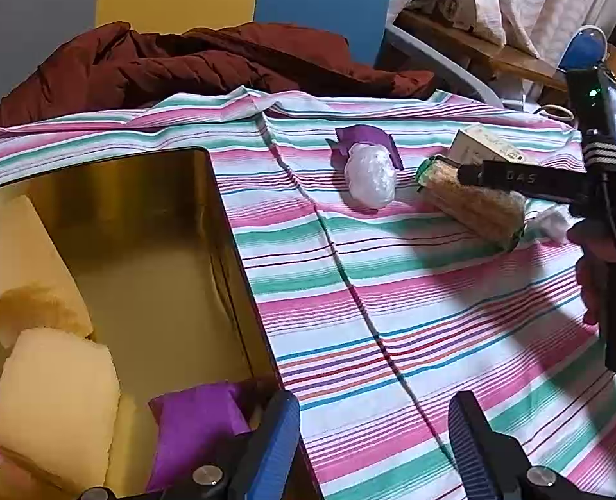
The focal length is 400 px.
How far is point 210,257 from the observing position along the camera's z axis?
0.259 metres

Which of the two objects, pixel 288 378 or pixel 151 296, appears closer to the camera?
pixel 288 378

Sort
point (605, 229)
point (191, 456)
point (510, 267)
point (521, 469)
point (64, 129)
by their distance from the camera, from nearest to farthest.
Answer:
point (521, 469) → point (191, 456) → point (605, 229) → point (510, 267) → point (64, 129)

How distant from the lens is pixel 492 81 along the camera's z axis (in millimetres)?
1088

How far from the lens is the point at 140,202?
27.0cm

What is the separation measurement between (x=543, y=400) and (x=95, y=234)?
33.5 cm

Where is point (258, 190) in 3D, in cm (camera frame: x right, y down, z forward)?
(-4.0, -4.7, 31.1)

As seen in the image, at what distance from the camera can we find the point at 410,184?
1.244ft

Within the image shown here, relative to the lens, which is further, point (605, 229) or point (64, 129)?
point (64, 129)

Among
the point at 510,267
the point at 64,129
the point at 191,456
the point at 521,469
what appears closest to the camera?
the point at 521,469

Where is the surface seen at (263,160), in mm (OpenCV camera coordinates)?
(-42, -83, 357)

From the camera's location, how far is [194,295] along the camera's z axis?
0.238m

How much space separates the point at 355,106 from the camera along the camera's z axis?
0.476 metres

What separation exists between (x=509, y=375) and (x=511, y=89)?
113.7 centimetres

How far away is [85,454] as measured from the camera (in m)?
0.131

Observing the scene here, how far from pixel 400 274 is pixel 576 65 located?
2.010 m

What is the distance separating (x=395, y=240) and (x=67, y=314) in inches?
9.19

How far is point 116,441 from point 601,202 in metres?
0.306

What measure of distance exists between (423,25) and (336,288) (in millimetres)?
1184

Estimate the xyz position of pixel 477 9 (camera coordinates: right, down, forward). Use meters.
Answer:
(0.482, -0.774, 0.982)

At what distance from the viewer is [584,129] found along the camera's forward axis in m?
0.201

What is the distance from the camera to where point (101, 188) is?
25.1cm

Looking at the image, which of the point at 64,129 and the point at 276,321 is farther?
the point at 64,129
